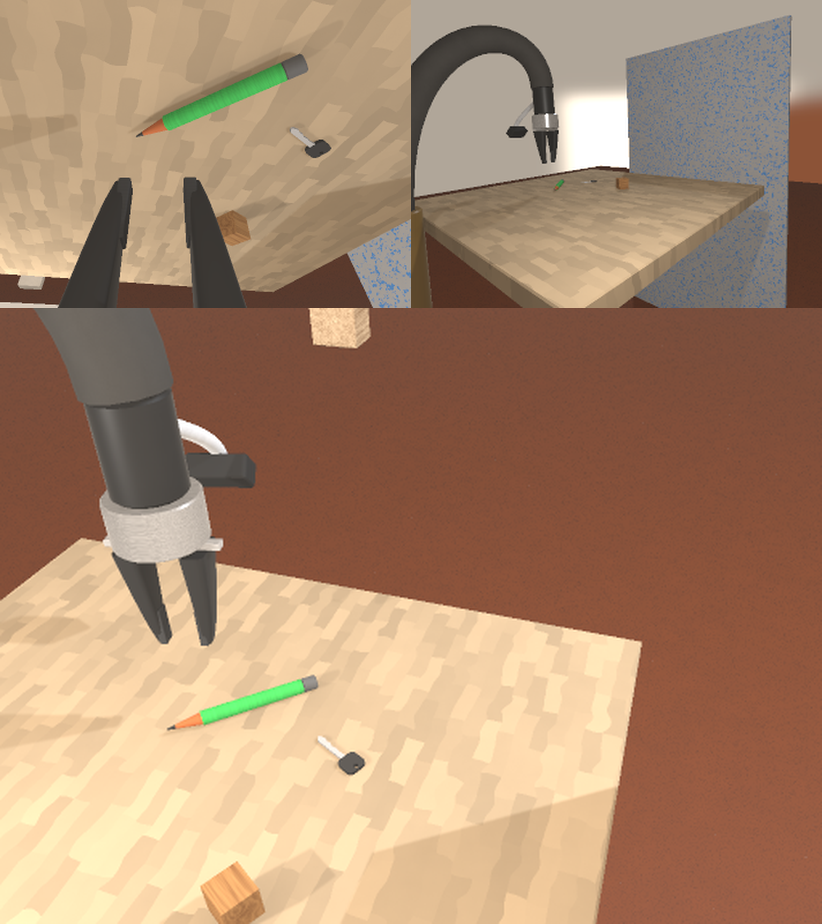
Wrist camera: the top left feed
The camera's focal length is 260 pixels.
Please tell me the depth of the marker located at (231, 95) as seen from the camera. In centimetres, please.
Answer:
The marker located at (231, 95) lies at roughly 18.7 centimetres from the camera.
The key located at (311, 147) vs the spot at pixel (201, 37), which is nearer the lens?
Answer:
Of the key located at (311, 147) and the spot at pixel (201, 37), the lower depth value goes to the spot at pixel (201, 37).
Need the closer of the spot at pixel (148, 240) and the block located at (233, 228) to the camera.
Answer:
In the depth comparison of the spot at pixel (148, 240) and the block located at (233, 228), the closer one is the block located at (233, 228).
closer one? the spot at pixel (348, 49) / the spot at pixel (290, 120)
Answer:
Comparing the spot at pixel (348, 49) and the spot at pixel (290, 120), the smaller distance from the camera belongs to the spot at pixel (348, 49).
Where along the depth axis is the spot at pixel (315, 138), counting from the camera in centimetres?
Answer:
From the viewpoint of this photo, the spot at pixel (315, 138) is 24.9 centimetres away.
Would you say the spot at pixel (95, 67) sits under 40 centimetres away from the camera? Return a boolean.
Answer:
true
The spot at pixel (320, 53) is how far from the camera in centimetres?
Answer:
Measured from the camera, the spot at pixel (320, 53) is 18.4 centimetres away.
